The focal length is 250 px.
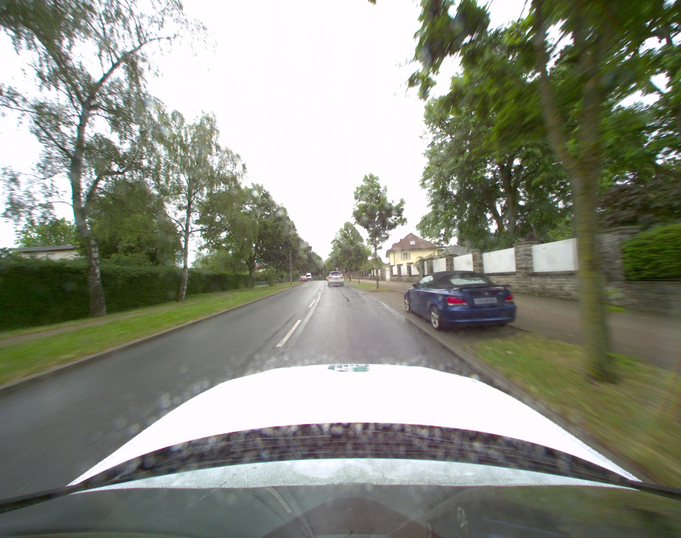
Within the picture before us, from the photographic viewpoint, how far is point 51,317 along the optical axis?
11.5 meters

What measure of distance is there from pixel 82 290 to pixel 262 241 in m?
18.1

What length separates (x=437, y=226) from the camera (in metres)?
22.1

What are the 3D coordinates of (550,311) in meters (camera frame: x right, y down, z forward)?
(5.68, 1.19, 7.04)

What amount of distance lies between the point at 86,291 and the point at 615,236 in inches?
847

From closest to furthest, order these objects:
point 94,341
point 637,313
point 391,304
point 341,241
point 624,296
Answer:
point 94,341 < point 637,313 < point 624,296 < point 391,304 < point 341,241

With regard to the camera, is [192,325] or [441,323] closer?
[441,323]

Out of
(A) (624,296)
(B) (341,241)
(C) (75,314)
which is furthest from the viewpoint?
(B) (341,241)

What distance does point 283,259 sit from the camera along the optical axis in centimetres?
2873

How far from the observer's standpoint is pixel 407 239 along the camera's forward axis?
61.5 metres

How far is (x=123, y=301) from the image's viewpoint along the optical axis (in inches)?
599

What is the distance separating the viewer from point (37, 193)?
394 inches

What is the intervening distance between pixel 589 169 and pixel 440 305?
3507mm

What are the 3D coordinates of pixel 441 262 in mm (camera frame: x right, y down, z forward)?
(7213, -363, 19062)

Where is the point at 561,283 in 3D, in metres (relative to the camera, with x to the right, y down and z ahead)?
(7.40, 0.53, 8.71)

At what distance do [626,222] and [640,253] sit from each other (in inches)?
90.2

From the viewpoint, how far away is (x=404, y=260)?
5917cm

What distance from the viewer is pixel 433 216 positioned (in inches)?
884

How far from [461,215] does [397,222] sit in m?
6.43

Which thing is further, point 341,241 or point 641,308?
point 341,241

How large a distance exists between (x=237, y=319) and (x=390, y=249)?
53.2 meters

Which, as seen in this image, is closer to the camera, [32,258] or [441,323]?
[441,323]

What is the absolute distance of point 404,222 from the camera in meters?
20.0
